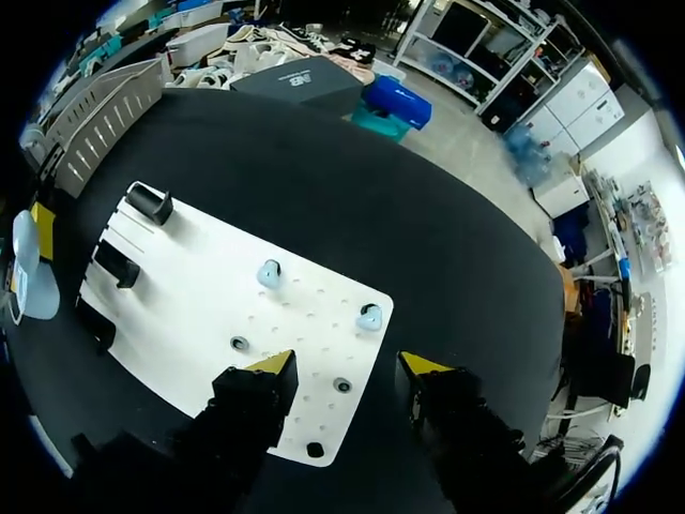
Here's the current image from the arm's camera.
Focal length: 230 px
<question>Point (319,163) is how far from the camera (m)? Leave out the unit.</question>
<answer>0.213</answer>
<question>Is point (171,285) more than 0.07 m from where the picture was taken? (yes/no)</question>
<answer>Yes</answer>
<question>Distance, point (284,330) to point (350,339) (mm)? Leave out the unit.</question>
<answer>50</answer>
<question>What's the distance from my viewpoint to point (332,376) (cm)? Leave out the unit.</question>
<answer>15.5</answer>
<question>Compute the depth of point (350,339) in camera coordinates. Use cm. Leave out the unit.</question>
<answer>16.6</answer>
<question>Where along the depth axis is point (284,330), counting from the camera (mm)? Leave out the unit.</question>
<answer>156</answer>
